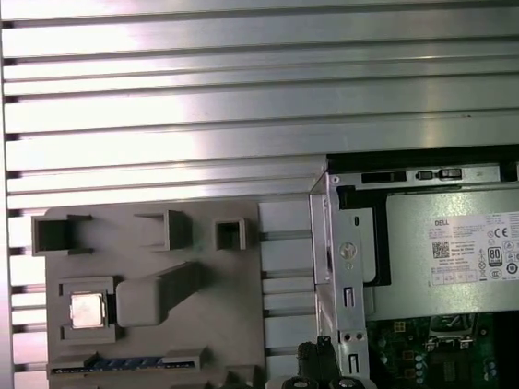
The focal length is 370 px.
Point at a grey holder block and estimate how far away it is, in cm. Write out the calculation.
Location: (146, 298)
Endpoints: (152, 274), (165, 318)
Size in pixels = √((165 - 152)² + (318 - 274)²) = 46 px
Physical size ≈ 3.1 cm
Distance = focal length × physical size / size in pixels = 370 × 3.1 / 46 = 24.9 cm
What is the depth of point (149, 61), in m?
0.385
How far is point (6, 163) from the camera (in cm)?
37.9
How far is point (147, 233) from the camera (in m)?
0.372
